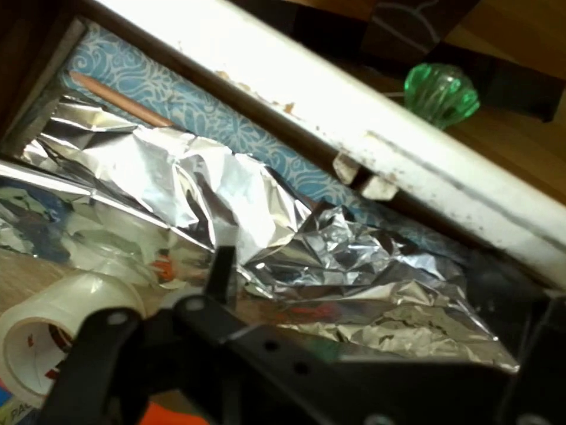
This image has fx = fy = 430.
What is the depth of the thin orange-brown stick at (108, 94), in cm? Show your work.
Physical span ≈ 6.4 cm
Edge pixels: (68, 72), (167, 126)
Span in the image = √((167 − 68)² + (126 − 72)²) = 113 px
Depth = focal length × physical span ÷ span in the image = 430 × 6.4 ÷ 113 = 24.4 cm
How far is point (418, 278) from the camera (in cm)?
20.2
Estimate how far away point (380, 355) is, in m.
0.226
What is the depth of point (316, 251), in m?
0.212
